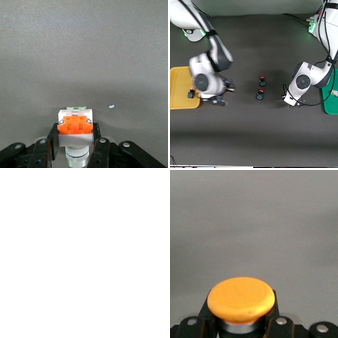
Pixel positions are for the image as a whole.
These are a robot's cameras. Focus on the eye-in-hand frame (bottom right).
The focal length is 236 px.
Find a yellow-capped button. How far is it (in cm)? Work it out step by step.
Location: (241, 298)
Opposite edges: (207, 300), (275, 300)
Size in the image = 275 - 207 = 68 px
True size ≈ 3.9 cm
Distance from the camera = focal length * true size / size in the image = 236 * 3.9 / 68 = 13.5 cm
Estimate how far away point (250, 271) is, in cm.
36.7
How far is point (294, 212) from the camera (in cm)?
32.5
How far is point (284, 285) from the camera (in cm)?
37.7
